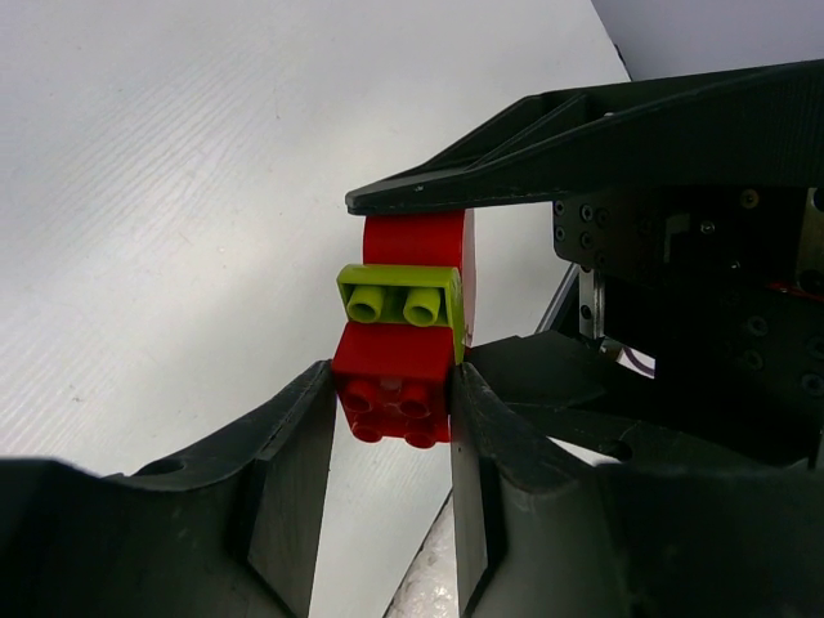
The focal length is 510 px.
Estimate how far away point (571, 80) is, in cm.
51.2
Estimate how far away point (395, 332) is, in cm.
14.2
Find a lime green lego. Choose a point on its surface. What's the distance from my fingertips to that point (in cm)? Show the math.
Where the fingertips would meet: at (387, 374), depth ≈ 14.9 cm
Lime green lego: at (421, 296), depth ≈ 13.6 cm
Forward = object depth - fingertip depth = 13.6 - 14.9 = -1.3 cm
Right of the fingertips ≈ 1.0 cm
Down from the fingertips ≈ -2.2 cm
Distance = √(forward² + right² + down²) = √((-1.3)² + 1.0² + (-2.2)²) = 2.7 cm
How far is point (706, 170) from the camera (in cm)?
11.0
